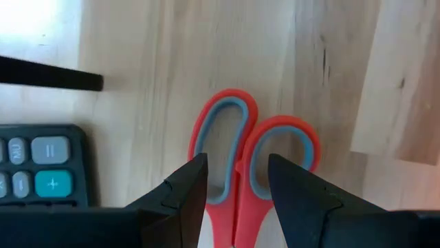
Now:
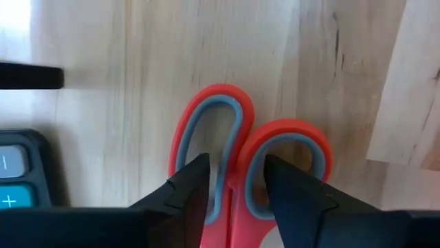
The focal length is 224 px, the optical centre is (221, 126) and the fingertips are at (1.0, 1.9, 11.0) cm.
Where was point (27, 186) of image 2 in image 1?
[68, 172]
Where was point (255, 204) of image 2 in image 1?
[258, 186]
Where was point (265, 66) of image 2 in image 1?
[267, 75]
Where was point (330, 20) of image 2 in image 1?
[318, 40]
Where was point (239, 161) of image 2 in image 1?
[246, 150]
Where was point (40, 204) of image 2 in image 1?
[77, 188]
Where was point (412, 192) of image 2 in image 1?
[388, 179]
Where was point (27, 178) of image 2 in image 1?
[69, 165]
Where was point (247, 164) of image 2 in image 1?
[253, 152]
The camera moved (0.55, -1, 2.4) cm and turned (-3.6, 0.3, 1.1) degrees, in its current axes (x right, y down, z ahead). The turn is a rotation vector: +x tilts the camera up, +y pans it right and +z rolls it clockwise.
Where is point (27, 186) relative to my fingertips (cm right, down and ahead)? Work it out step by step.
Match in image 1: (68, 172)
Lens distortion: small
Without the rotation = (68, 172) rotated by (3.6, -0.3, -1.1) degrees = (69, 161)
Disparity in x = 69 - 27 = 42 px
Pixels from centre = 69 - 221 = -152 px
Depth = (focal length * move right - pixels from centre * move ahead) / disparity = (224 * 0.55 - (-152) * 2.4) / 42 = (123.2 - (-364.8)) / 42 = 488 / 42 = 11.6 cm
Right of the camera ~ -10.2 cm
Down from the camera ~ 3.2 cm
Offset = (right, down, depth) - fingertips = (-10.2, 3.2, 11.6) - (1.0, 1.9, 11.0) = (-11.2, 1.3, 0.6) cm
Between the fingers? no
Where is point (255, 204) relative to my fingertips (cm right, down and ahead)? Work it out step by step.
Match in image 1: (258, 186)
Lens distortion: small
Without the rotation = (258, 186) rotated by (3.6, -0.3, -1.1) degrees = (257, 170)
Disparity in y = 170 - 204 = -34 px
Pixels from centre = 170 - 126 = 44 px
Depth = (focal length * move down - pixels from centre * move ahead) / disparity = (224 * (-1) - 44 * 2.4) / (-34) = (-224 - 105.6) / (-34) = -329.6 / (-34) = 9.7 cm
Right of the camera = (x - centre x) * depth / focal length = (255 - 221) * 9.7 / 224 = 1.5 cm
Down from the camera = (y - centre y) * depth / focal length = (204 - 126) * 9.7 / 224 = 3.4 cm
Offset = (right, down, depth) - fingertips = (1.5, 3.4, 9.7) - (1.0, 1.9, 11.0) = (0.5, 1.5, -1.3) cm
Between the fingers? yes
